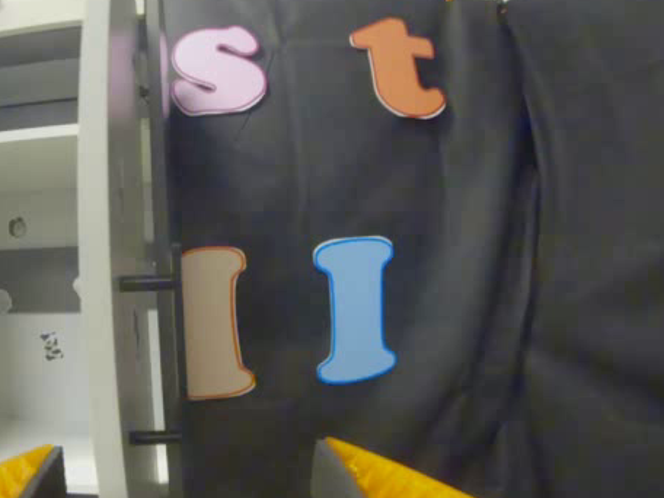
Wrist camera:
What is the Euclidean distance between the spot at 455,401 and the spot at 455,61? (in cm) Digits only.
Answer: 80.9
whats closer to the camera the spot at 34,332 or the spot at 291,73
Answer: spot at 34,332
does the spot at 455,61 exceed 60 cm in distance from the camera
Answer: yes
Along the viewing direction, how far away is the spot at 265,337? (in cm) Digits only.
Answer: 84.3
